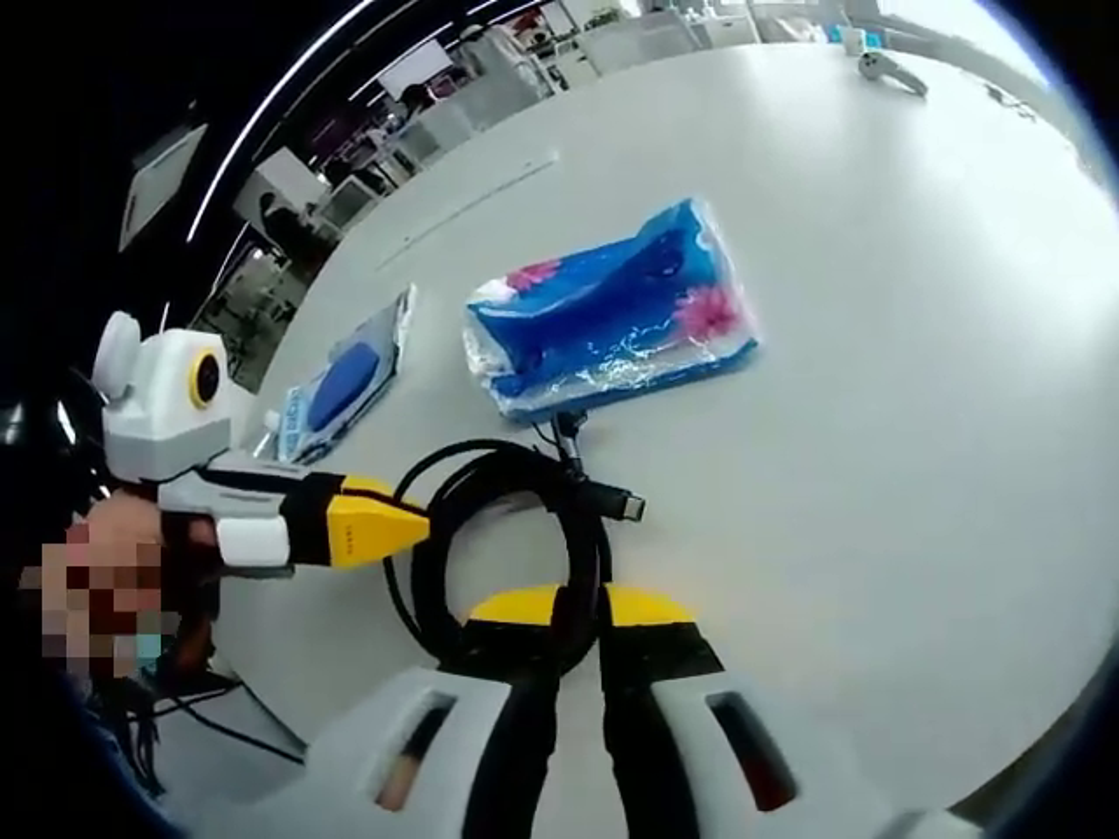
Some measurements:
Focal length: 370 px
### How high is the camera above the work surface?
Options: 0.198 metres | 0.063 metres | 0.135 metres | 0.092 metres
0.135 metres

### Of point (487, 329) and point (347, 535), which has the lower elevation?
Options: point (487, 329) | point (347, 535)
point (487, 329)

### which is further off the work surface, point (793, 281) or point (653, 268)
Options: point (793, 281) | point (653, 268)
point (653, 268)

